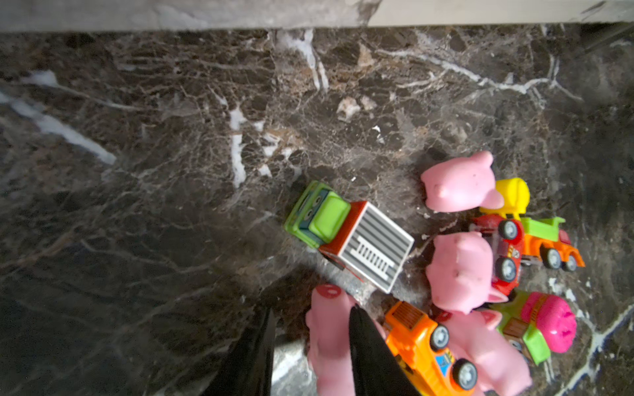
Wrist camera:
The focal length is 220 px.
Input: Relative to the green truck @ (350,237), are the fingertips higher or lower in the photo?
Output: lower
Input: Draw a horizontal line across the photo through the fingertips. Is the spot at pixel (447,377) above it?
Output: no
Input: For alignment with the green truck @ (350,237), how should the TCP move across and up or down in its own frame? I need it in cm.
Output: right by 1.6 cm and up by 3.1 cm
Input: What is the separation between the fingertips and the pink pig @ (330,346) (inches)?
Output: 0.5 in
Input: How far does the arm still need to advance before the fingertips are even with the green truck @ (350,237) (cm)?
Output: 1.2 cm
